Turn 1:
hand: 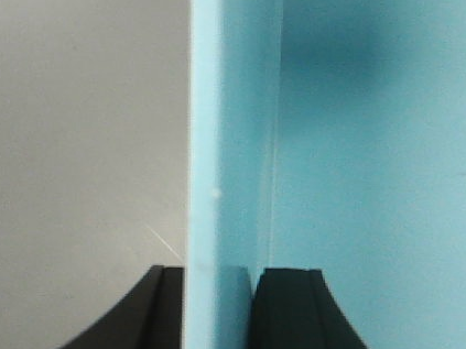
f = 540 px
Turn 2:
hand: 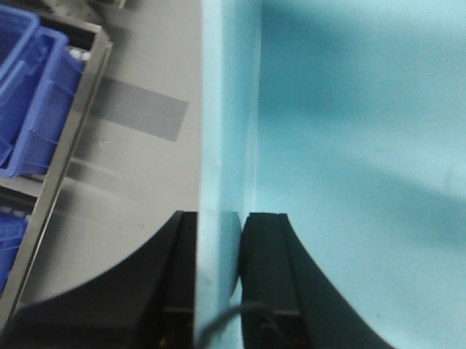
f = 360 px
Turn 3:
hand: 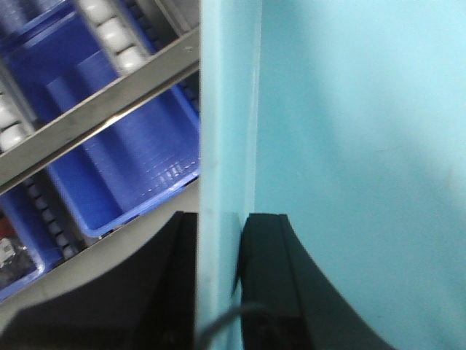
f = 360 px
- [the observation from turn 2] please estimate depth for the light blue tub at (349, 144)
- 19.9 centimeters
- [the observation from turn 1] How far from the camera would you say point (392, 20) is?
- 19.8 centimeters
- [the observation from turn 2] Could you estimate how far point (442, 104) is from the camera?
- 19.4 centimeters
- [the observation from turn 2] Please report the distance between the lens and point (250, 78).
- 16.1 centimeters
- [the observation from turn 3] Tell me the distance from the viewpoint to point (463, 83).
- 19.5 centimeters
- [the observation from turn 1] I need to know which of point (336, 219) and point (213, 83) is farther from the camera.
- point (336, 219)
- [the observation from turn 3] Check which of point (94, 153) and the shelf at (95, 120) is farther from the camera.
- point (94, 153)
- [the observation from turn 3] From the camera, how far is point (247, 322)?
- 7.7 centimeters
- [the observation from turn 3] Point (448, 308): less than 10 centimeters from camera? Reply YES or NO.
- NO
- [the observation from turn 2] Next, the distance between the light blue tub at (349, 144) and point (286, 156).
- 3.5 centimeters
